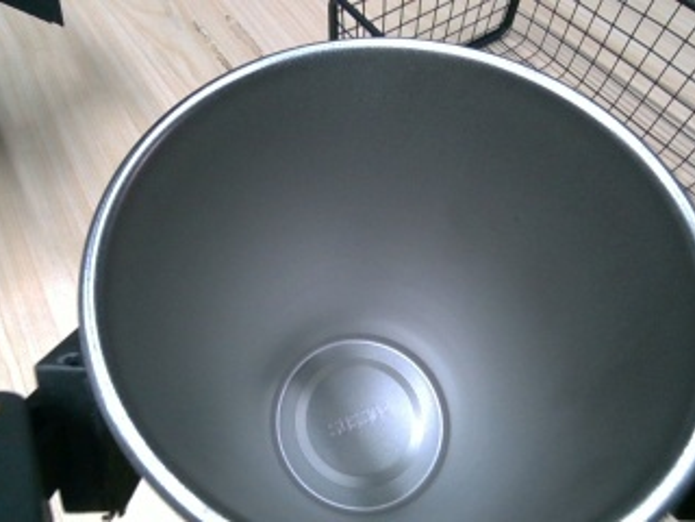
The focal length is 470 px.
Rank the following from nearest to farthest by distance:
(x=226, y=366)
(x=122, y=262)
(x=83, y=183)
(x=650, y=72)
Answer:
(x=122, y=262) → (x=226, y=366) → (x=83, y=183) → (x=650, y=72)

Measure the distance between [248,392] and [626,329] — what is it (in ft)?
0.24

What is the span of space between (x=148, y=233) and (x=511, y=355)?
2.95 inches

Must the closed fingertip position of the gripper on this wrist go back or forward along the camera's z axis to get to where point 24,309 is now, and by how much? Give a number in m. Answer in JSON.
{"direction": "forward", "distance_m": 0.120}

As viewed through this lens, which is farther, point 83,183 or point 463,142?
point 83,183

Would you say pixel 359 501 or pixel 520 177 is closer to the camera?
pixel 520 177

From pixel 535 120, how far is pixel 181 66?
0.993ft

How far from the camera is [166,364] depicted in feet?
0.26

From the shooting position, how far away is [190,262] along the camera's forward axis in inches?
3.38

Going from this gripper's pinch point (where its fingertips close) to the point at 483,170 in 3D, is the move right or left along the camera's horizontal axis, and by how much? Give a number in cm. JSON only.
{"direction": "right", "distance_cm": 2.3}

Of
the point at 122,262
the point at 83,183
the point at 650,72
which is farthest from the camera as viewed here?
the point at 650,72

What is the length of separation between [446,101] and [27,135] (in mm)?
305

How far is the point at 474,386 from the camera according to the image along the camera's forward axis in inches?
4.36

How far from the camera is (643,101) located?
0.31m

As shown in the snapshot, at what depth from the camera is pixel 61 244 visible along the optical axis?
252 mm

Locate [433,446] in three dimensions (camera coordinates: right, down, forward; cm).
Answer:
(2.1, 4.5, 11.6)

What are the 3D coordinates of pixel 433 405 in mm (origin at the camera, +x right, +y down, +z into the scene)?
(22, 37, 122)

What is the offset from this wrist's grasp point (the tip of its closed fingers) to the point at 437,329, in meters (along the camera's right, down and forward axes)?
(0.019, 0.011, 0.009)

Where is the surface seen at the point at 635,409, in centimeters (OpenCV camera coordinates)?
(4.2, 2.2, 7.0)

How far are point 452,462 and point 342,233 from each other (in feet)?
0.19

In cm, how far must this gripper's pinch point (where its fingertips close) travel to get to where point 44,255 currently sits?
21.6

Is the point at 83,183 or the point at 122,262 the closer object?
the point at 122,262

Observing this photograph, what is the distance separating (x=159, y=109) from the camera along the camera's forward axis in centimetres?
30.2

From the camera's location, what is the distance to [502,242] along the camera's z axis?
9.6 cm

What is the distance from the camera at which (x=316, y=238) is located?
0.11m

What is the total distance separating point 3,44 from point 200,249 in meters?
0.37

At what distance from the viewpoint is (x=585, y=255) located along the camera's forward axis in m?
0.08
